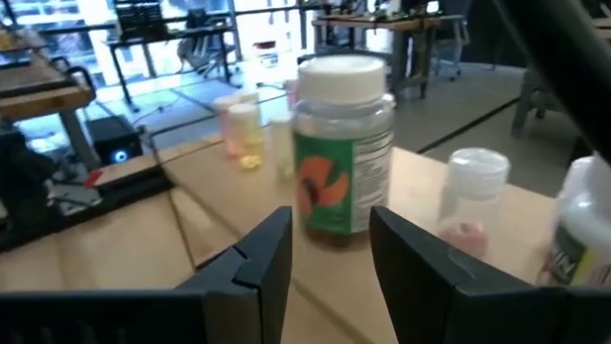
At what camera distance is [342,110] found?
170 mm

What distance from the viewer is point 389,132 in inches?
7.42

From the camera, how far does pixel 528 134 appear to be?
2.539m

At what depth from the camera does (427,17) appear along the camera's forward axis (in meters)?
3.154

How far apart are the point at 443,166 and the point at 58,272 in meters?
0.482

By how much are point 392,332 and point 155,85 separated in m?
4.820

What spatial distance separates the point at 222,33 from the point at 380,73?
15.758 feet

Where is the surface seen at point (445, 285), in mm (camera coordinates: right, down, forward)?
(27, 22, 62)

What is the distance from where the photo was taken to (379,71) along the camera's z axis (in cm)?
17.2

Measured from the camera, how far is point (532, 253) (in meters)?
0.199

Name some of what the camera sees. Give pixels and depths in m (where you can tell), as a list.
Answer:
- green label [342, 151]: 0.175 m
- clear vial [474, 200]

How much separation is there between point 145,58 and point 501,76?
455.0 cm

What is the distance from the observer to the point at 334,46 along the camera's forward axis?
12.745 ft

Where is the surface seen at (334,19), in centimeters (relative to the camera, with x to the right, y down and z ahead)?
(31.7, -167.1, 347.4)

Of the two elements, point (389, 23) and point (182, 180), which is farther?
point (389, 23)

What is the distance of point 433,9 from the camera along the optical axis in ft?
11.240

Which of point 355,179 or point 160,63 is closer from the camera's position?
point 355,179

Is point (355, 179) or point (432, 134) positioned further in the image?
point (432, 134)
